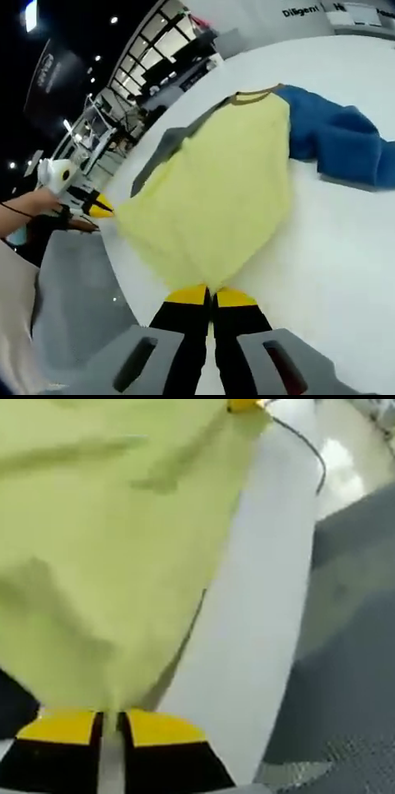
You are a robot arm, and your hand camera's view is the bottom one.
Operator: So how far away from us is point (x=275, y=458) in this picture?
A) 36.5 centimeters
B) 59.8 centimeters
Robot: A
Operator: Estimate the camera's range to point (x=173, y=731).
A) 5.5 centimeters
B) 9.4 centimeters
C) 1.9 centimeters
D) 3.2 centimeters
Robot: B
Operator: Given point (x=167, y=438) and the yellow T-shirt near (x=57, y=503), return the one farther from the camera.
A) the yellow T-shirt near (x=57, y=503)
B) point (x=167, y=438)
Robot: B
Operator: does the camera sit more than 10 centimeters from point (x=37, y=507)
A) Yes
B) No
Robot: A
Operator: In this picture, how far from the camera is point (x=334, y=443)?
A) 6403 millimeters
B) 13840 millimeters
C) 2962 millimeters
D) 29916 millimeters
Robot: C
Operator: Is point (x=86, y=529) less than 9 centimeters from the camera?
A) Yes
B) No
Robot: B
